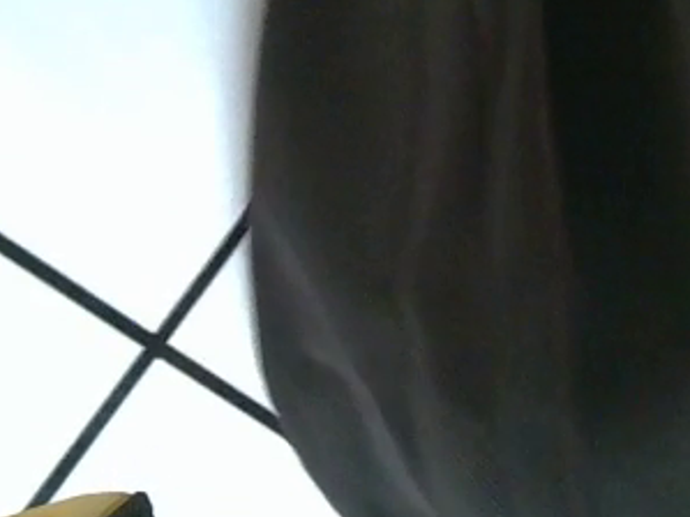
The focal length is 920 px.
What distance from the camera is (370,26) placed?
21.9 cm

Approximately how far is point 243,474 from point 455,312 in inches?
2.81

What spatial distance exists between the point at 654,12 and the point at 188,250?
130mm

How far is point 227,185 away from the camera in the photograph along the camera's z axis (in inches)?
8.98

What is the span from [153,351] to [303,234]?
4.6 centimetres

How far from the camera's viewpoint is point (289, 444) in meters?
0.24

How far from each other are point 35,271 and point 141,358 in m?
0.03

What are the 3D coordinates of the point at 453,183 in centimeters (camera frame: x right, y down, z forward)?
(2.5, -1.7, 20.8)

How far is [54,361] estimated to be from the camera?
0.22 m

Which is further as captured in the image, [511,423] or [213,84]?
[213,84]

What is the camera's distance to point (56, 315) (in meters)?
0.22

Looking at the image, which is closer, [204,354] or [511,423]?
[511,423]

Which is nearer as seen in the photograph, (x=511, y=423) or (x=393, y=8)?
(x=511, y=423)

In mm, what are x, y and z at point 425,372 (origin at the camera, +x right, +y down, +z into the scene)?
(18, 25, 200)

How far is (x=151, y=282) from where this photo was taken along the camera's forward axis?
22.4cm

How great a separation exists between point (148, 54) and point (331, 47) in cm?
4.3

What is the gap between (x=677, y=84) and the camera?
218 millimetres

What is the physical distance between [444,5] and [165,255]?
90mm

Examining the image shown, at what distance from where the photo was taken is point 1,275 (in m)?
0.21

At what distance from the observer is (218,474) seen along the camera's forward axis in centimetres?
23.1

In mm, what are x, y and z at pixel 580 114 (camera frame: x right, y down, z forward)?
(59, -36, 224)
